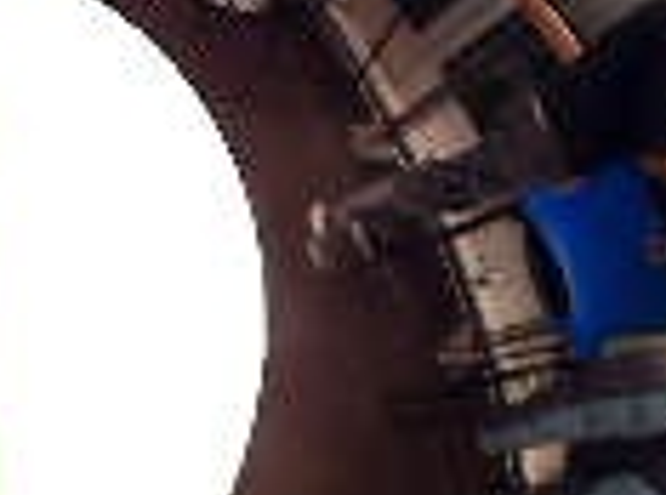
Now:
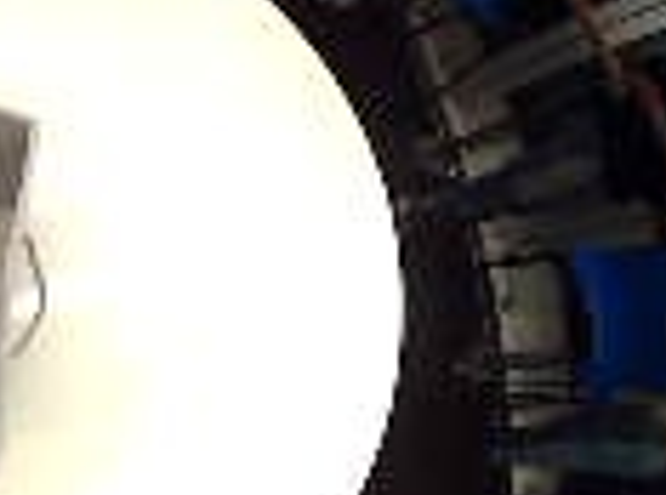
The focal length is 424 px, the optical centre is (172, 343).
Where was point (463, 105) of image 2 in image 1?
[401, 85]
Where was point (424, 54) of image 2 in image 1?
[349, 44]
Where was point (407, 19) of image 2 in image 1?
[326, 13]
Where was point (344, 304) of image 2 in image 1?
[166, 271]
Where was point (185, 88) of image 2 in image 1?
out of view
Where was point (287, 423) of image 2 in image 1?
[92, 420]
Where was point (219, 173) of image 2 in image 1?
out of view
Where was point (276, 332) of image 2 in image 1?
[65, 313]
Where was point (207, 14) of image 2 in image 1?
out of view
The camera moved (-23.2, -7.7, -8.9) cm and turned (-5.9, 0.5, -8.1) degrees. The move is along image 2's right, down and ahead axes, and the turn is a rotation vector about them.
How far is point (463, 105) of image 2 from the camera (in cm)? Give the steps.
Same point in image 1: (401, 85)
Lens distortion: too large to triangulate
Depth by eye ≈ 204.5 cm
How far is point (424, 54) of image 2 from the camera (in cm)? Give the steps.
Same point in image 1: (349, 44)
Lens distortion: too large to triangulate
Depth by eye ≈ 208.7 cm
